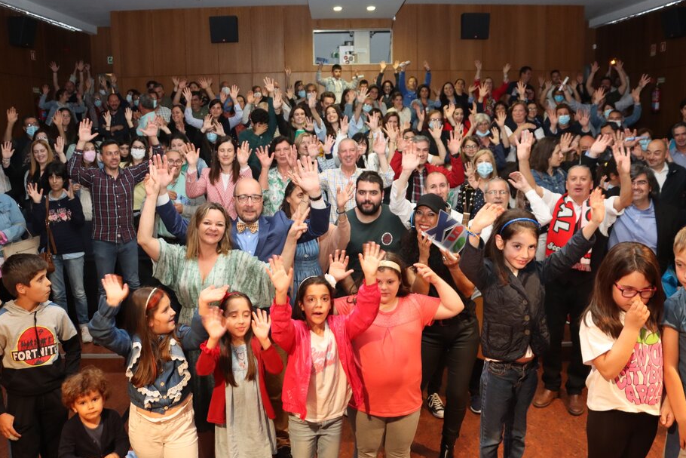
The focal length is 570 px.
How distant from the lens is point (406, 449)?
260 centimetres

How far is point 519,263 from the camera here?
2558mm

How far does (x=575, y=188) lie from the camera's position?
11.5ft

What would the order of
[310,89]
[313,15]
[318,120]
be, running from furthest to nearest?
[313,15], [310,89], [318,120]

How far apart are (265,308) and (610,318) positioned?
1.63 m

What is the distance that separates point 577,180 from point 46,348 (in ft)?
9.97

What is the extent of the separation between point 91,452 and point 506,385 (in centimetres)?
180

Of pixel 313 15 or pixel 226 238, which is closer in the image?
pixel 226 238

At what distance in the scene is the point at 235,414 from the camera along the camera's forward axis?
270cm

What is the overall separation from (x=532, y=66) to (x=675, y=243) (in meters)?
9.68

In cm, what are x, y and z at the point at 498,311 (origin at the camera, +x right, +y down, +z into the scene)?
(71, 37, 260)

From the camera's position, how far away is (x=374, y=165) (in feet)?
16.6

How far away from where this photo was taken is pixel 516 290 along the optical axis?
2.59 metres

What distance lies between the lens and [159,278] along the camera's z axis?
2.91 metres

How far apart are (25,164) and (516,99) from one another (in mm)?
7103

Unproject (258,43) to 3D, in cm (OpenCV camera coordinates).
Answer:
(-161, -354, 1084)

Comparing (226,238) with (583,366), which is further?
(583,366)

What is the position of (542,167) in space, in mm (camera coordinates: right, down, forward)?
(1538, -477, 4422)

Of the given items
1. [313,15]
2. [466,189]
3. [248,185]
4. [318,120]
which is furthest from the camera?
[313,15]

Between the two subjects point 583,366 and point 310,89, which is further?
point 310,89

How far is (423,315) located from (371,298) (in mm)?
368

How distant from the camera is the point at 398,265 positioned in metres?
2.58

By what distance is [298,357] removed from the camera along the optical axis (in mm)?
2440
